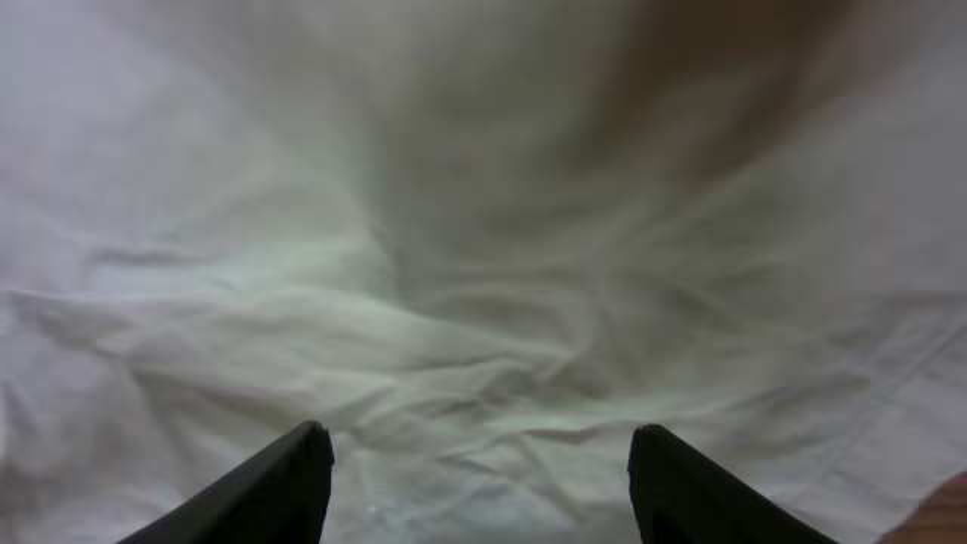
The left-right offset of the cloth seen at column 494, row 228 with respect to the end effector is 0.4 cm right.
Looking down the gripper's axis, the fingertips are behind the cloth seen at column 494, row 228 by 5.3 cm.
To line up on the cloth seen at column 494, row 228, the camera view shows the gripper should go up.
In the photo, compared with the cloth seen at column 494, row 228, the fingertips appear lower.
